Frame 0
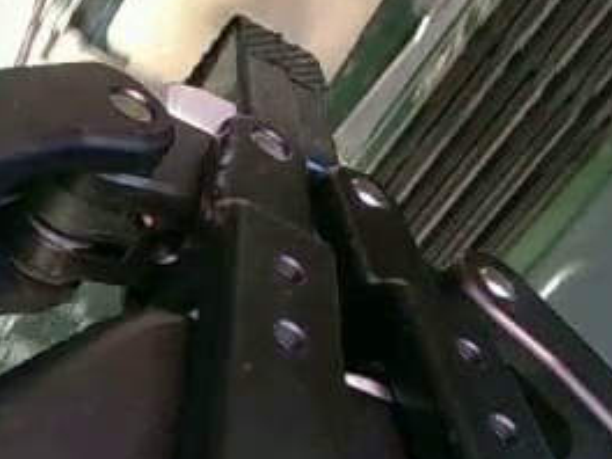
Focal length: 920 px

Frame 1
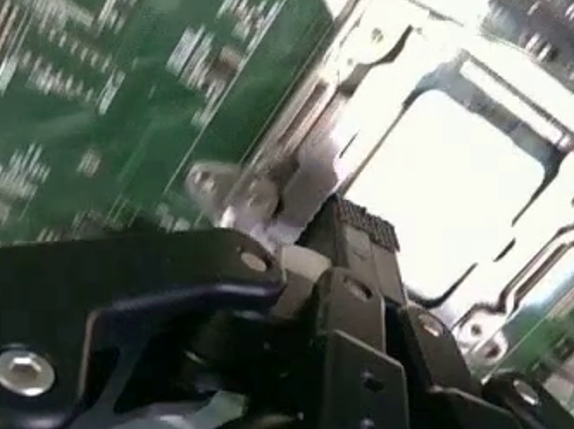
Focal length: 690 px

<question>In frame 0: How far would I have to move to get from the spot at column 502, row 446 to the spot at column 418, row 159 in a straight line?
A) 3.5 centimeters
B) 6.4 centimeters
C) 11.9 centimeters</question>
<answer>C)</answer>
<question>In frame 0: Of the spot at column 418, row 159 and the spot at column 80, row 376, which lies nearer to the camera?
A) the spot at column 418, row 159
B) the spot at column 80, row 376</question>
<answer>B)</answer>
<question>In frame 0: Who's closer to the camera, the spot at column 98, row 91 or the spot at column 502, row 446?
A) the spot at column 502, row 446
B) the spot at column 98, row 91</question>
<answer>A)</answer>
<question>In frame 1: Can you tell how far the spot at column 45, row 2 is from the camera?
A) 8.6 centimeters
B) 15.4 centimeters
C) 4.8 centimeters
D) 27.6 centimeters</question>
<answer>B)</answer>
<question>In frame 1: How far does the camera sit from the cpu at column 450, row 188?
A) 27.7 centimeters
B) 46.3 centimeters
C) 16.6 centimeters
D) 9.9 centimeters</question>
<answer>C)</answer>
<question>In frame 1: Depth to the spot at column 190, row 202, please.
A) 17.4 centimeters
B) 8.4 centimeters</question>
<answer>A)</answer>
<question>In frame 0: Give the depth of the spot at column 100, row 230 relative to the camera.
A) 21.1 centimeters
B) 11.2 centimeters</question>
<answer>B)</answer>
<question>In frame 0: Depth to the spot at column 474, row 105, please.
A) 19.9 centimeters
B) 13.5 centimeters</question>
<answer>A)</answer>
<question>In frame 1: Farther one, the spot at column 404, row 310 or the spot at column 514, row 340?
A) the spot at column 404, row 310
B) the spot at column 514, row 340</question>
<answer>B)</answer>
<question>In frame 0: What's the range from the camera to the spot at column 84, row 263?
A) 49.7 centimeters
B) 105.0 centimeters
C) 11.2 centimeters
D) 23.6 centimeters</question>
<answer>C)</answer>
